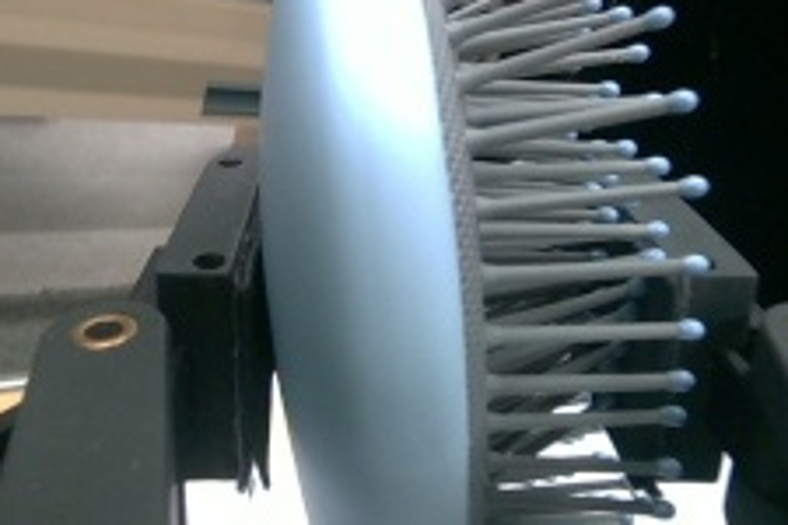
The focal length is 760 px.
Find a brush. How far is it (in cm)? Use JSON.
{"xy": [464, 257], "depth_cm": 7.0}
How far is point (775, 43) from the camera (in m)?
1.279
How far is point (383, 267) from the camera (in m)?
0.067
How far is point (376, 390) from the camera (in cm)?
6.7
